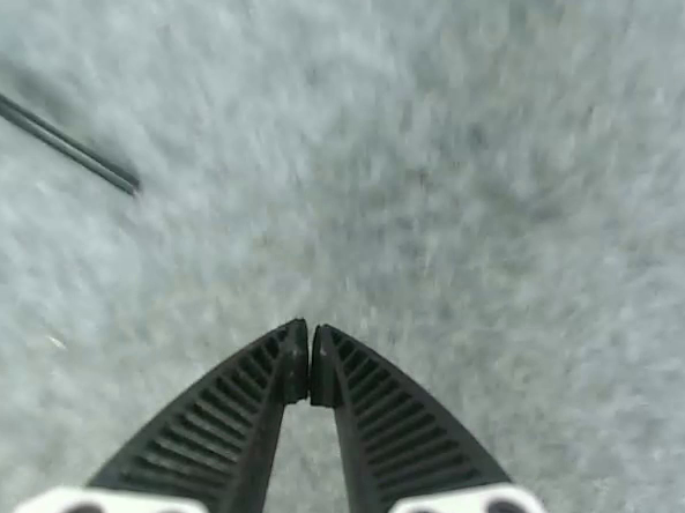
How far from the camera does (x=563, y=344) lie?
159 mm

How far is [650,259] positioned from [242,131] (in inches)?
4.93

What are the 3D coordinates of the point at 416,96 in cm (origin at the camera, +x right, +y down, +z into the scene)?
(2.1, -4.5, 14.8)

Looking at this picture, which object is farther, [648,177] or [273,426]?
[648,177]

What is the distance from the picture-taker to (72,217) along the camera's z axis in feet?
0.491

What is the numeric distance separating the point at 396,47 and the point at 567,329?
0.096 m

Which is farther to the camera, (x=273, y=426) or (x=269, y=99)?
(x=269, y=99)

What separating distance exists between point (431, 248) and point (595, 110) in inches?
2.40

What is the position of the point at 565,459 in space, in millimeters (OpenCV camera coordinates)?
(68, 62, 163)

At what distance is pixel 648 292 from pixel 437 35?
0.321ft

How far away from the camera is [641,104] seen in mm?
151

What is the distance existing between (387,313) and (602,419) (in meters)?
0.074

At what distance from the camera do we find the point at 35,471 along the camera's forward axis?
15.8cm

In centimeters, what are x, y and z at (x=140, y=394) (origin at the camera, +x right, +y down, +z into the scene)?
(-6.0, 4.1, 15.6)

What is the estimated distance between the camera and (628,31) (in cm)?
14.8

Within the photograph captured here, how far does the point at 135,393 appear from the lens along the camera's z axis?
0.156 meters

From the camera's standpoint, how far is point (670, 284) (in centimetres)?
15.8

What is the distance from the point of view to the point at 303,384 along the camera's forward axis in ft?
0.396

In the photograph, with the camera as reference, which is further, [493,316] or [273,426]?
[493,316]

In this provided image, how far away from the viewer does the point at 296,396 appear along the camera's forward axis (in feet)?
0.390

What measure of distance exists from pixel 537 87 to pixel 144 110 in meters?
0.111
